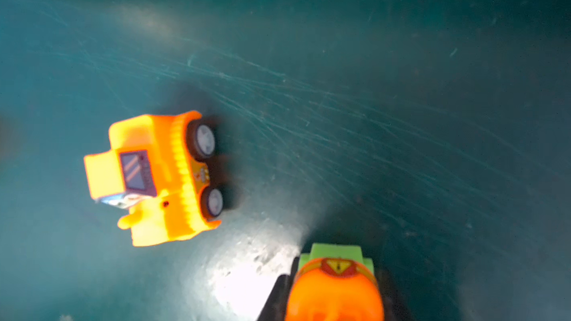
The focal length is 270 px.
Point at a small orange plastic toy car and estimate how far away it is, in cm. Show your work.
Position in the image: (149, 176)
Edges: (144, 115), (164, 241)
Span in pixels = √((164 - 144)² + (241 - 115)²) = 128 px
Physical span ≈ 3.9 cm
Depth = focal length · physical span / span in pixels = 270 · 3.9 / 128 = 8.2 cm
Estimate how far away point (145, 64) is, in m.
0.116
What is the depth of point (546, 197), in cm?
8.8
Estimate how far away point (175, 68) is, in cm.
11.3
